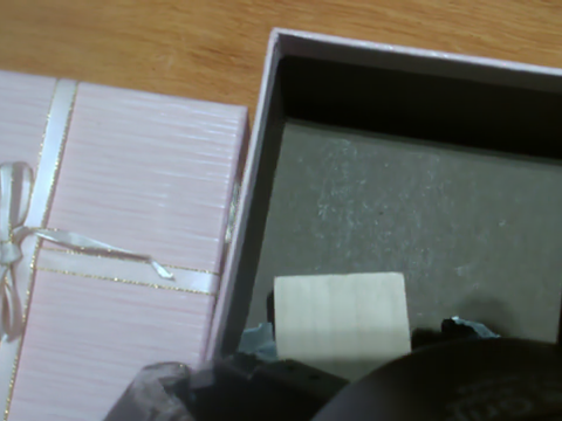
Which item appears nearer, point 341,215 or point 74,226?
point 74,226

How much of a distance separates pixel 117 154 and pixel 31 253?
0.054m

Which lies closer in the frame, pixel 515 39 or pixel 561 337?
pixel 561 337

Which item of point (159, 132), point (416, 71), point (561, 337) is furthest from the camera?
point (561, 337)

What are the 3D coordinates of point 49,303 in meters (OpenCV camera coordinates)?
(-0.094, 0.038, 0.213)

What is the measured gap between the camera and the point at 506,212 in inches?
10.16

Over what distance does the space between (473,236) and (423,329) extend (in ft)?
0.167

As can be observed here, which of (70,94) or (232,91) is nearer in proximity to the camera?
(70,94)

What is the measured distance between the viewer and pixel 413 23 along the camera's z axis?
27.4cm

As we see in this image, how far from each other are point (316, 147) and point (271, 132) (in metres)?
0.038

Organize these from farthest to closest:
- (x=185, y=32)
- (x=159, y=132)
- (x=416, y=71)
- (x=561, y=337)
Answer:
(x=185, y=32)
(x=561, y=337)
(x=159, y=132)
(x=416, y=71)

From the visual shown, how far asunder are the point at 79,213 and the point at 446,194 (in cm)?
16.9

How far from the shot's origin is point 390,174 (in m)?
0.259

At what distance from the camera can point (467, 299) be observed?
251 millimetres

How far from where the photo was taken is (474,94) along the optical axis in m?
0.217

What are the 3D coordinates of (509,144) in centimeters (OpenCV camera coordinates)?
(11.1, -3.2, 26.1)

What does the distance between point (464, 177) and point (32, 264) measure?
0.199m

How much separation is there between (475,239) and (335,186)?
0.233 ft

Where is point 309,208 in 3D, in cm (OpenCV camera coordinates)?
(1.4, -0.1, 25.5)

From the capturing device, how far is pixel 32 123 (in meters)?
0.224

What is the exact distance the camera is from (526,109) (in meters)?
0.225

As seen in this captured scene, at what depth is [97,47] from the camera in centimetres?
26.6

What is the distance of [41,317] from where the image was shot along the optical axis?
212 mm
